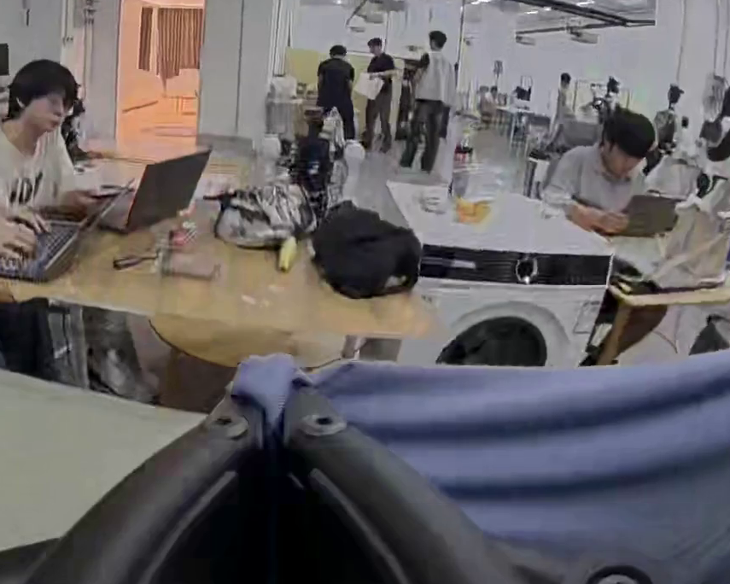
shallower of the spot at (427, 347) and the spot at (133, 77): The spot at (427, 347).
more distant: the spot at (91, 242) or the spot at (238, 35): The spot at (238, 35).
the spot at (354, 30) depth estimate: 7.1m.
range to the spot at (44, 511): 0.6m.
